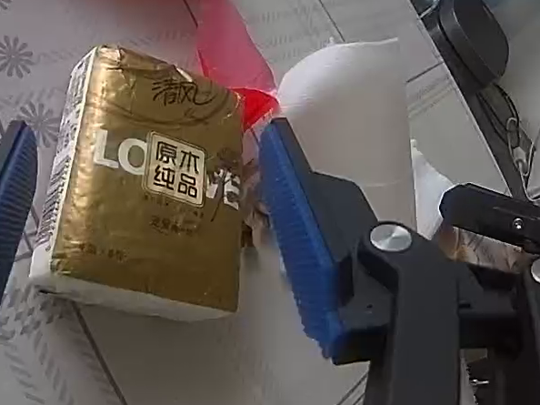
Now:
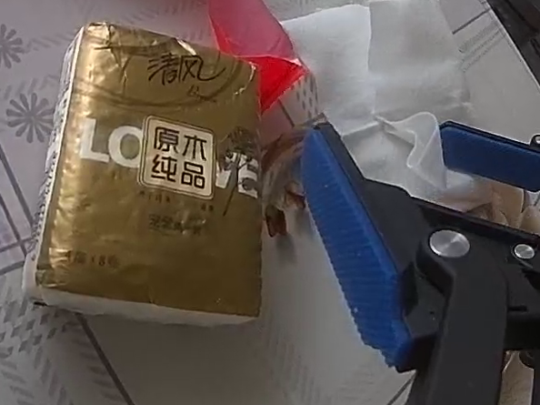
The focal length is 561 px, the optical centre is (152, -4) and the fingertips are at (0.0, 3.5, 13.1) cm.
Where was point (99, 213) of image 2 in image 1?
[109, 212]
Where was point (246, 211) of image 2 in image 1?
[230, 219]
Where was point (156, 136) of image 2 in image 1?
[158, 149]
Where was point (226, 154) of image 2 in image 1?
[215, 169]
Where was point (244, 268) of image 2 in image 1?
[227, 267]
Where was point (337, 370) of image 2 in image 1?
[293, 367]
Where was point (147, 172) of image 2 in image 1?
[150, 179]
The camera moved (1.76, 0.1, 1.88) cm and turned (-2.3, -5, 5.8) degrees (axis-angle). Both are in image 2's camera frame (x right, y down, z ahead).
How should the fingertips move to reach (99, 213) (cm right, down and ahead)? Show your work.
Match in image 1: (109, 212)
Lens distortion: significant, but it mostly cancels in the depth
Without the rotation = (109, 212) rotated by (2.3, 5, -5.8) degrees = (179, 187)
Shift in x = 179 - 99 = 80 px
Pixels from centre = 179 - 152 = 27 px
Depth = (focal length * move right - pixels from centre * move ahead) / shift = (561 * 1.76 - 27 * 1.88) / 80 = (987.36 - 50.76) / 80 = 936.6 / 80 = 11.7 cm
Right of the camera ~ -1.2 cm
Down from the camera ~ 4.8 cm
Offset = (right, down, depth) - fingertips = (-1.2, 4.8, 11.7) - (0.0, 3.5, 13.1) = (-1.2, 1.3, -1.4) cm
If I closed now, would that point be between the fingertips? yes
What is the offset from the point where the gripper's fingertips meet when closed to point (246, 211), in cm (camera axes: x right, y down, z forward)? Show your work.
Match in image 1: (230, 219)
Lens distortion: significant, but it mostly cancels in the depth
Without the rotation = (230, 219) rotated by (2.3, 5, -5.8) degrees = (300, 186)
Shift in x = 300 - 246 = 54 px
Pixels from centre = 300 - 152 = 148 px
Depth = (focal length * move right - pixels from centre * move ahead) / shift = (561 * 1.76 - 148 * 1.88) / 54 = (987.36 - 278.24) / 54 = 709.12 / 54 = 13.1 cm
Right of the camera ~ 2.3 cm
Down from the camera ~ 5.3 cm
Offset = (right, down, depth) - fingertips = (2.3, 5.3, 13.1) - (0.0, 3.5, 13.1) = (2.3, 1.8, 0.0) cm
If I closed now, would that point be between the fingertips? maybe
